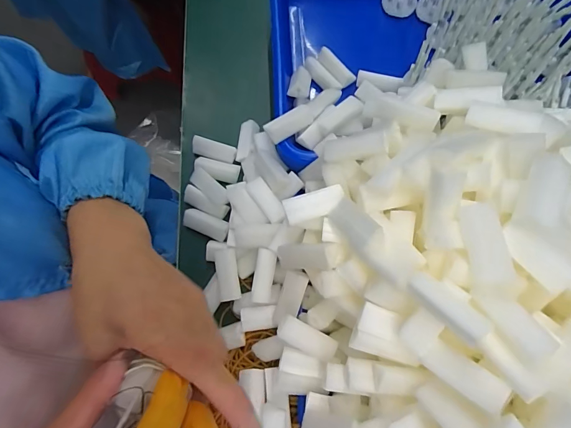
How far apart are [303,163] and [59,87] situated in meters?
0.224

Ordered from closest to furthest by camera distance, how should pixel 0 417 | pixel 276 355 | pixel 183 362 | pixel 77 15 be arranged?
pixel 183 362
pixel 0 417
pixel 276 355
pixel 77 15

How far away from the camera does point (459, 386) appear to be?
7.87 inches

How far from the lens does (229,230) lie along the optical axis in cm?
34.1

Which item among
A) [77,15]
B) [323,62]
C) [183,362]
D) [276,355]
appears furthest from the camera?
[77,15]

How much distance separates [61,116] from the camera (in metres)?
0.325

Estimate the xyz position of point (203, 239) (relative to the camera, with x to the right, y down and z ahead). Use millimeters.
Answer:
(-80, 25, 361)

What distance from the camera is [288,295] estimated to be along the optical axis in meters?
0.308

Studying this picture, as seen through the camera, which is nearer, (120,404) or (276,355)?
(120,404)

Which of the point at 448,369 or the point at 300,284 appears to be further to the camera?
the point at 300,284

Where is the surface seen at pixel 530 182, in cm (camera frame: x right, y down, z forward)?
(14.6, -1.9, 21.8)

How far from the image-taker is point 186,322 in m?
0.218

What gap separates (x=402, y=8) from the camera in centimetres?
41.9

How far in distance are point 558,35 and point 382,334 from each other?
1.141ft

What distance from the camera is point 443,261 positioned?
8.88 inches

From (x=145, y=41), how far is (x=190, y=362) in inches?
39.87

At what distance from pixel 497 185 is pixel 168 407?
0.225 m

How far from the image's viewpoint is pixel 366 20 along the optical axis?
0.448 metres

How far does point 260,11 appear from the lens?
0.713 m

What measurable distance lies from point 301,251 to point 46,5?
3.185 ft

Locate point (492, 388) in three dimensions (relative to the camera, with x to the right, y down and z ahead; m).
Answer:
(0.109, 0.092, 0.194)

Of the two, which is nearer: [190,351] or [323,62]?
[190,351]

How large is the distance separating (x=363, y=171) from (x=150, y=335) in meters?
0.178
